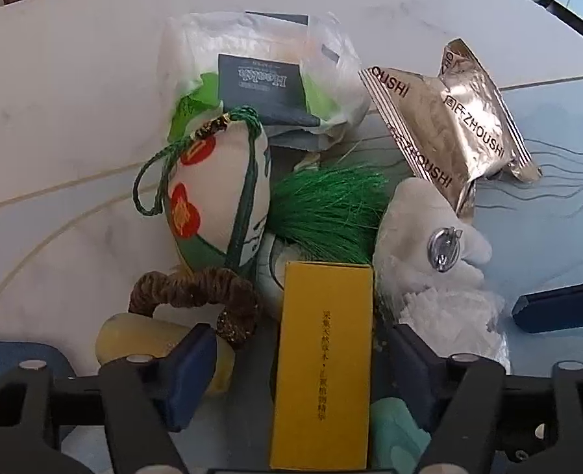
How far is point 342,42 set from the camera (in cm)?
24.7

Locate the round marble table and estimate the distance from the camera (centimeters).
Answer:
[48,97], 30.4 centimeters

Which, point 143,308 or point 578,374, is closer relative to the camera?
point 578,374

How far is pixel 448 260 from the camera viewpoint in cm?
20.2

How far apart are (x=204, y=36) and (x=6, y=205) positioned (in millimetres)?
147

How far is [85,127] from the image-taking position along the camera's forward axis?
28.5 cm

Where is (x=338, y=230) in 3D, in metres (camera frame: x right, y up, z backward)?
(0.021, 0.003, -0.214)

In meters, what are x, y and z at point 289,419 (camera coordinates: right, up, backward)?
(-0.001, -0.058, -0.148)

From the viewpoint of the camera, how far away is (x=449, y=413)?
3.07 inches

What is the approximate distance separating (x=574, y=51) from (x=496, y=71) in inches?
4.87

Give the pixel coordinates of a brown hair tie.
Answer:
[197,296]

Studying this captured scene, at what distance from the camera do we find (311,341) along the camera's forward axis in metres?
0.158

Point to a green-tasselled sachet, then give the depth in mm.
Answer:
(223, 201), 179 mm

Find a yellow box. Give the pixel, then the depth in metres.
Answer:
(321, 364), 0.155 metres

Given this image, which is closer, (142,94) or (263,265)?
(263,265)

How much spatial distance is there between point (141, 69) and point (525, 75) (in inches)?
11.80

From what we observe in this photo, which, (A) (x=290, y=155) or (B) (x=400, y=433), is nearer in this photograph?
(B) (x=400, y=433)

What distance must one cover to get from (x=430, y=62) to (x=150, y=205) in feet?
0.774

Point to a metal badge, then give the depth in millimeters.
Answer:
(436, 242), 201 millimeters

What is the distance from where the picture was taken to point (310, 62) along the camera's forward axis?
9.26 inches

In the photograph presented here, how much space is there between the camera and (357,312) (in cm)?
16.1

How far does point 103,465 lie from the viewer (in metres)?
0.164
